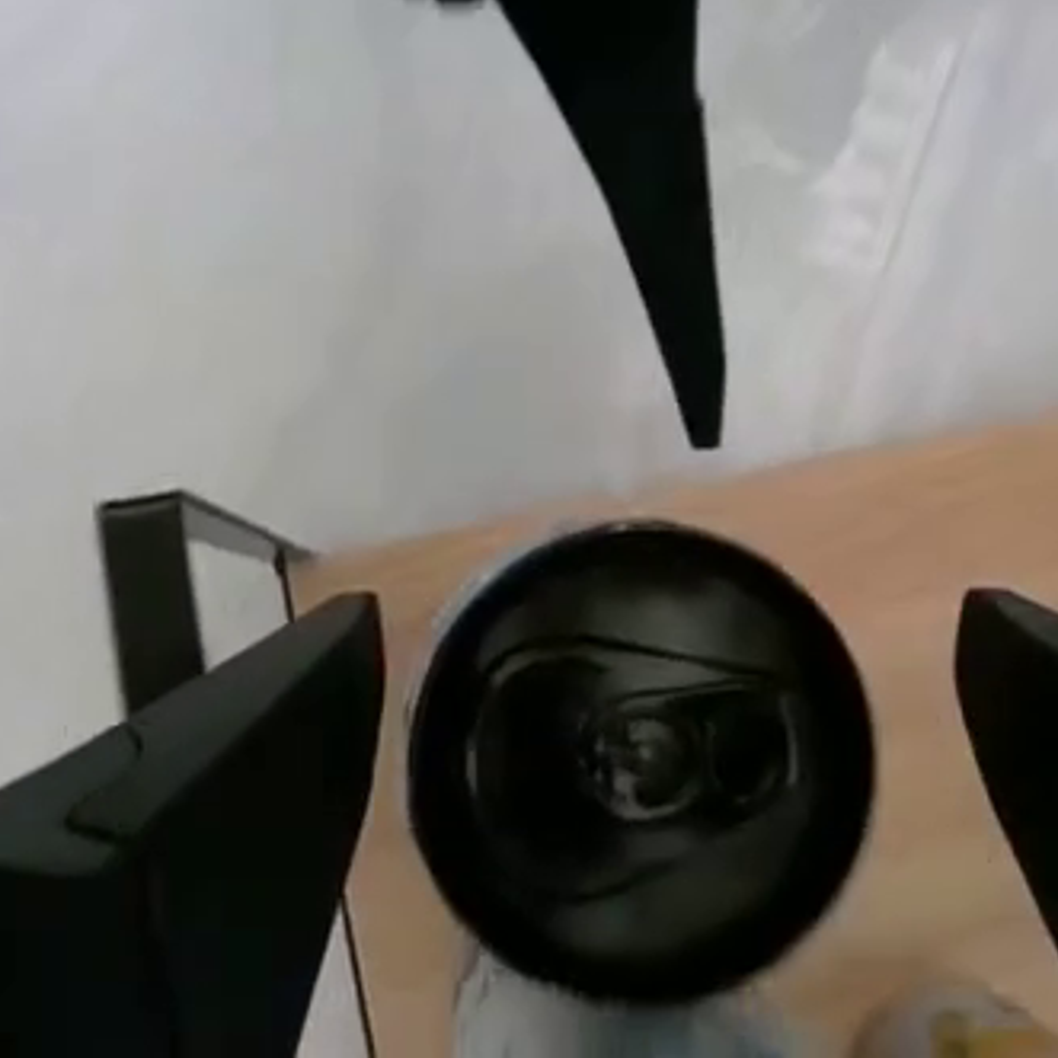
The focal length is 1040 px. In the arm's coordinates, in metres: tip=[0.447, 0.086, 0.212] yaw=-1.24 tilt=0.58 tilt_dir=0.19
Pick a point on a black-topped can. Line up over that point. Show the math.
Black-topped can: at (644, 746)
Where the gripper would land: (660, 666)
Offset right in the image ≈ -0.002 m
Offset up in the image ≈ -0.009 m
Image right, in the arm's axes = (cos(yaw), sin(yaw)) = (cos(-1.24), sin(-1.24)) = (0.325, -0.946)
Image up, in the arm's axes = (-sin(yaw), cos(yaw)) = (0.946, 0.325)
Move = offset right × image right + offset up × image up = -0.002 × (0.325, -0.946) + (-0.009) × (0.946, 0.325) = (-0.009, -0.001) m
Target = tip + move = (0.447, 0.086) + (-0.009, -0.001) = (0.438, 0.085) m
Length of the move = √((-0.009)² + (-0.001)²) = 0.009 m
Lined up before the move (within 0.02 m)? 0.009 < 0.02, so yes
